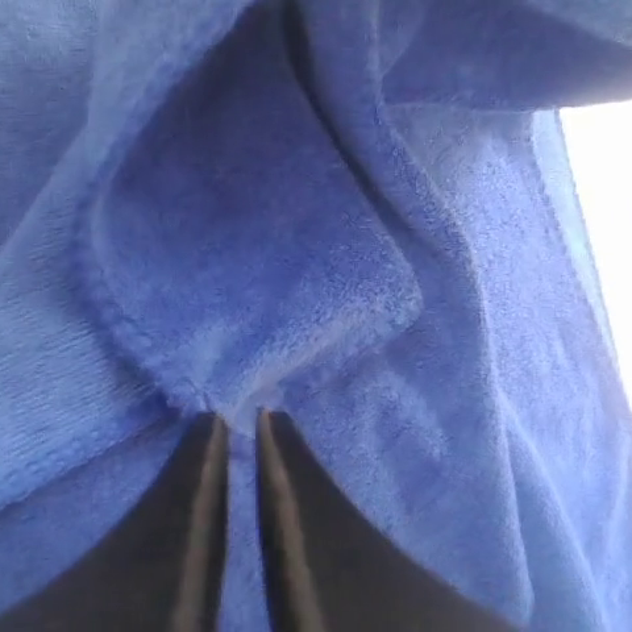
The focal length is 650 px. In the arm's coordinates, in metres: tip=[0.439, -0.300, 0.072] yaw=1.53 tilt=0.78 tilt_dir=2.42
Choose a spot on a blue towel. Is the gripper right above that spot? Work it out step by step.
Blue towel: pixel (107, 217)
Spot straight below the gripper: (155, 453)
Error right in the image ≈ -0.014 m
Error up in the image ≈ 0.054 m
Image right, in the arm's axes = (cos(yaw), sin(yaw)) = (cos(1.53), sin(1.53)) = (0.041, 0.999)
Image up, in the arm's axes = (-sin(yaw), cos(yaw)) = (-0.999, 0.041)
Move = error right · image right + error up · image up = -0.014 · (0.041, 0.999) + 0.054 · (-0.999, 0.041) = (-0.055, -0.012) m
Goal = tip + move = (0.439, -0.300) + (-0.055, -0.012) = (0.384, -0.312) m
Length of the move = √((-0.055)² + (-0.012)²) = 0.056 m
Lined up (within 0.02 m)? 0.056 ≥ 0.02, so no
